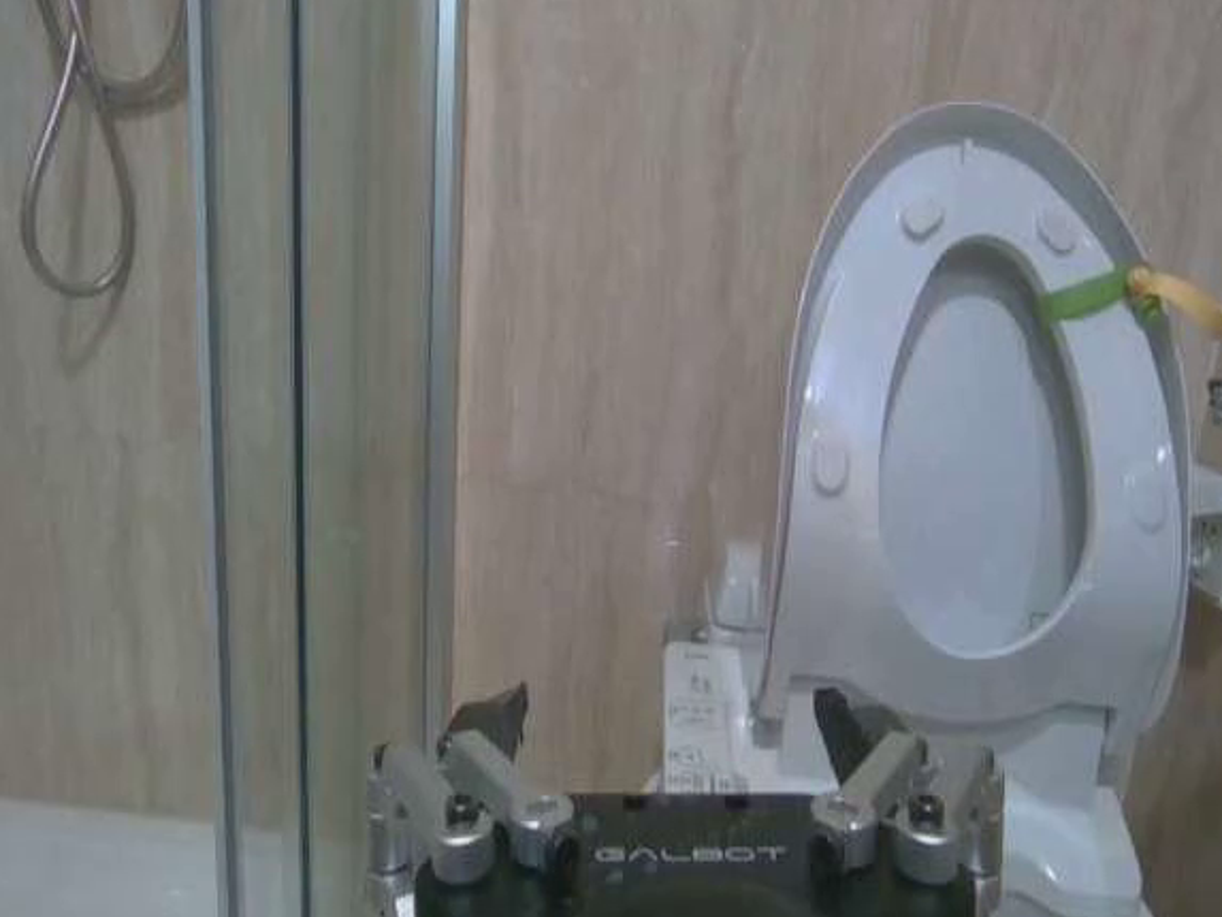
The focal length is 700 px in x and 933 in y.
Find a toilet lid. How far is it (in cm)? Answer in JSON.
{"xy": [984, 564], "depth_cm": 72.7}
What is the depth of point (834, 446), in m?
0.652
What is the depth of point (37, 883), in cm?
96.9
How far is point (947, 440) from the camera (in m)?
0.718
